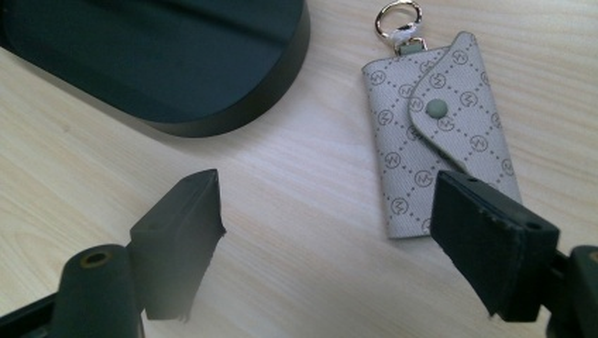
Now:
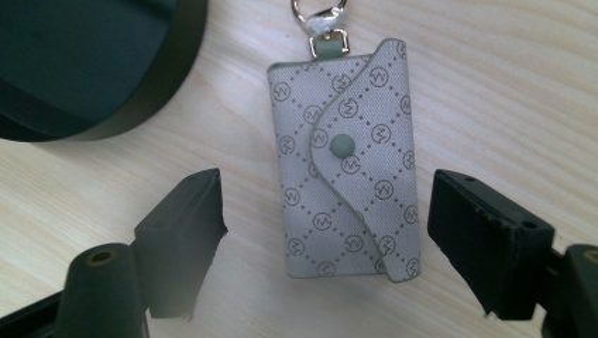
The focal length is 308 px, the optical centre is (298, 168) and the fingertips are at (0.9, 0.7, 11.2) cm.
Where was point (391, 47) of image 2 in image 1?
[466, 37]
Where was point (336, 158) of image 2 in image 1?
[432, 119]
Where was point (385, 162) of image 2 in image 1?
[476, 121]
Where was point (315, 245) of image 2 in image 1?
[418, 202]
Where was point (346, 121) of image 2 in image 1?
[437, 91]
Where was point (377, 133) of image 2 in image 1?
[465, 98]
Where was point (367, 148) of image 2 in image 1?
[458, 110]
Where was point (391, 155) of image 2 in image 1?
[480, 115]
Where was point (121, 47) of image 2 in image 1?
[242, 67]
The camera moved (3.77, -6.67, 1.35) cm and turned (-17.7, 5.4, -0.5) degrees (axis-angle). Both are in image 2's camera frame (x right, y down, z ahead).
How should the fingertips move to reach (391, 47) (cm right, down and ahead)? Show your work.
Match in image 1: (466, 37)
Lens distortion: small
Without the rotation = (466, 37) rotated by (17.7, -5.4, 0.5) degrees = (461, -84)
Parallax in y = -84 - 47 = -131 px
Pixels from centre = -84 - 168 = -252 px
Depth = (focal length × move down - pixels from centre × move ahead) / parallax = (308 × (-6.67) - (-252) × 1.35) / (-131) = (-2054.36 - (-340.2)) / (-131) = -1714.16 / (-131) = 13.1 cm
Right of the camera = (x - centre x) × depth / focal length = (391 - 298) × 13.1 / 308 = 4.0 cm
Down from the camera = (y - centre y) × depth / focal length = (47 - 168) × 13.1 / 308 = -5.1 cm
From the fingertips = (right, down, depth) - fingertips = (4.0, -5.1, 13.1) - (0.9, 0.7, 11.2) = (3.1, -5.8, 1.9) cm
If I closed now, would that point be between the fingertips? no
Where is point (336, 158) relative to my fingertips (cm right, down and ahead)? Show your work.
Match in image 1: (432, 119)
Lens distortion: small
Without the rotation = (432, 119) rotated by (17.7, -5.4, 0.5) degrees = (411, 18)
Parallax in y = 18 - 158 = -140 px
Pixels from centre = 18 - 168 = -150 px
Depth = (focal length × move down - pixels from centre × move ahead) / parallax = (308 × (-6.67) - (-150) × 1.35) / (-140) = (-2054.36 - (-202.5)) / (-140) = -1851.86 / (-140) = 13.2 cm
Right of the camera = (x - centre x) × depth / focal length = (336 - 298) × 13.2 / 308 = 1.6 cm
Down from the camera = (y - centre y) × depth / focal length = (158 - 168) × 13.2 / 308 = -0.4 cm
From the fingertips = (right, down, depth) - fingertips = (1.6, -0.4, 13.2) - (0.9, 0.7, 11.2) = (0.7, -1.1, 2.0) cm
If I closed now, would that point be between the fingertips? no
